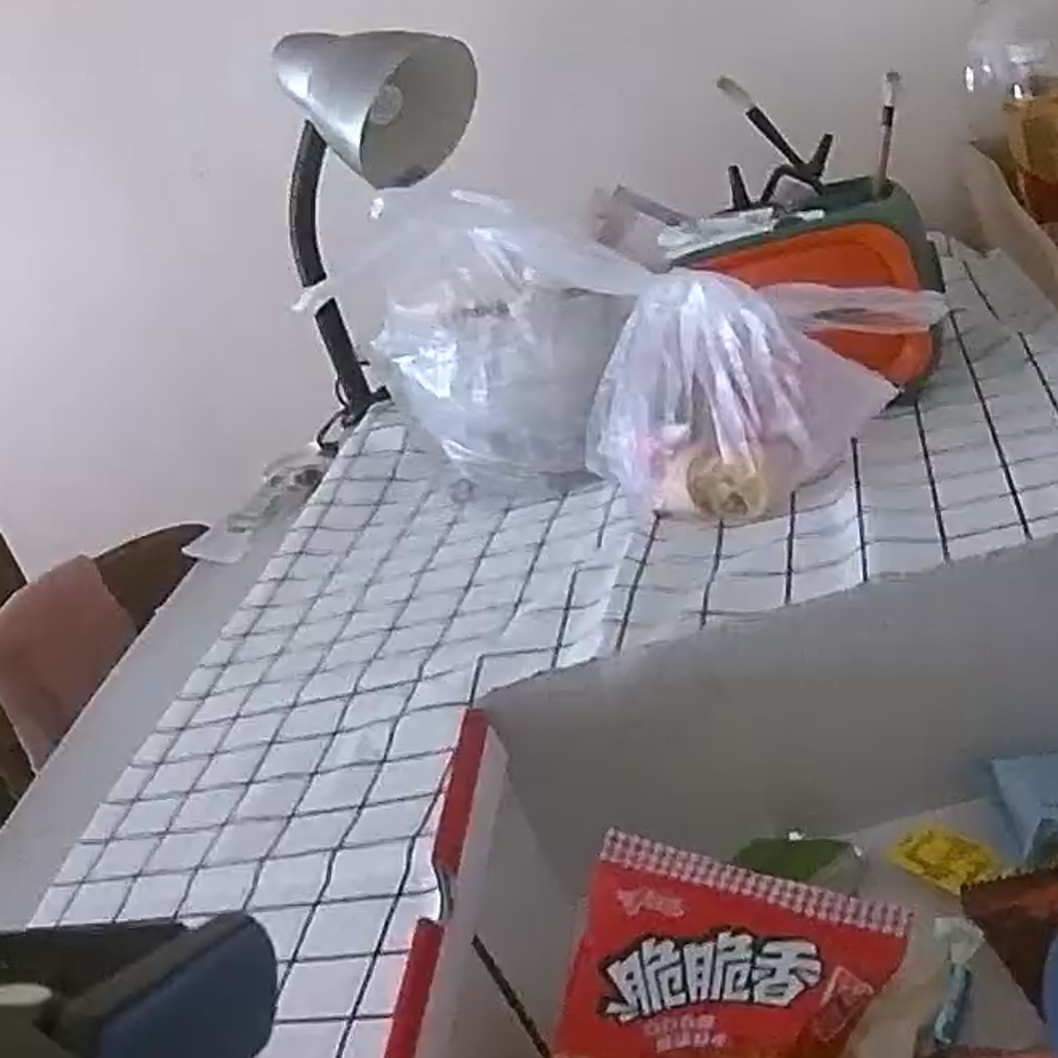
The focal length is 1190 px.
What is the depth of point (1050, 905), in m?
0.333
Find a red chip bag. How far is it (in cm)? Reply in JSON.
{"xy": [722, 986], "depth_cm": 33.4}
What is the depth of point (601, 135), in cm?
113.3
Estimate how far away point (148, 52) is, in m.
1.084
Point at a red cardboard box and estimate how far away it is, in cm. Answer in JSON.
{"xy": [847, 711], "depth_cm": 45.9}
